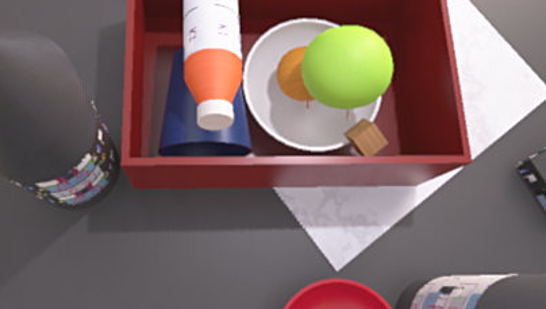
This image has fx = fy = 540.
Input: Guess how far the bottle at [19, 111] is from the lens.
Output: 298 mm
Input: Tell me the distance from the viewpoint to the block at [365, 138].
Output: 526 mm
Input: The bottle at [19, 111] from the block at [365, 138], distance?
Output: 324 mm
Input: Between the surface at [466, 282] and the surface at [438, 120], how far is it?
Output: 152 mm
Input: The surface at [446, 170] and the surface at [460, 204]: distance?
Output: 105 mm
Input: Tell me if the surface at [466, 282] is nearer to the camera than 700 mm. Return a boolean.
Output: True
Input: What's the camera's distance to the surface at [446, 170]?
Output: 518 mm
